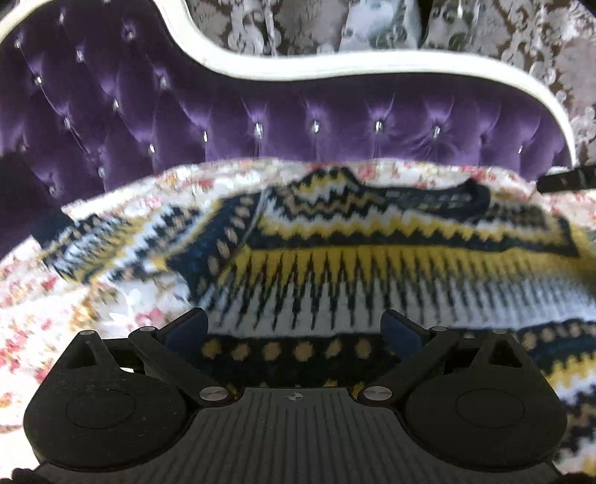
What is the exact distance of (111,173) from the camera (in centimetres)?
39.5

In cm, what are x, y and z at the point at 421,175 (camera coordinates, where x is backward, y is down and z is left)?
(-32.5, -9.4, -16.3)

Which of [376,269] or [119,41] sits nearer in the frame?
[376,269]

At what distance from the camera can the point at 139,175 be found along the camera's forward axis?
0.409m

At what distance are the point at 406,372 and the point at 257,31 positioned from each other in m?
0.489

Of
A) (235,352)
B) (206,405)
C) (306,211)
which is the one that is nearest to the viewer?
(206,405)

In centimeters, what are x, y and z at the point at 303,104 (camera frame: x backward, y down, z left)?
(-37.9, -21.7, -1.2)

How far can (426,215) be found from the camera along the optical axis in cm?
23.5

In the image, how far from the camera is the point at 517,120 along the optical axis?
318 mm

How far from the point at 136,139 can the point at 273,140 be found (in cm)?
23.3

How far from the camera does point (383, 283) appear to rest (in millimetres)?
176

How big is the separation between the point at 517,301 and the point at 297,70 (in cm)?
41.6

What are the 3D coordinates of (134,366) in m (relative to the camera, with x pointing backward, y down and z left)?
(-0.082, 0.043, 0.058)

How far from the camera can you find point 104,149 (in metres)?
0.372

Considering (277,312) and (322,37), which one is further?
(322,37)

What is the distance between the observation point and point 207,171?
0.364 meters

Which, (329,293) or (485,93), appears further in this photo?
(485,93)

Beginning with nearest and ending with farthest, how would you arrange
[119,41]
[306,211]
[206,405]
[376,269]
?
1. [206,405]
2. [376,269]
3. [306,211]
4. [119,41]

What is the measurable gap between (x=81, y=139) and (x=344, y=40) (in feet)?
1.528

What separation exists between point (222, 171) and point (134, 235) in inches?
6.20

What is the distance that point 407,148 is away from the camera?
0.377 meters

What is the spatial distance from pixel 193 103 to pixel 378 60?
298mm

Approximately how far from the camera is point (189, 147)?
406mm
